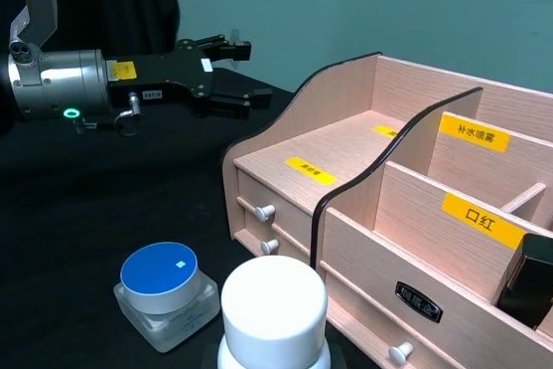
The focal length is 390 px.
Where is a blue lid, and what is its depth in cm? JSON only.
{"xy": [159, 268], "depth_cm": 27.4}
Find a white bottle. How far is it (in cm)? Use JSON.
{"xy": [273, 355], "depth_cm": 11.8}
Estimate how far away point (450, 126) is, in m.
0.288
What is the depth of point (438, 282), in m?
0.202
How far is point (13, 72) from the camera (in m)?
0.315
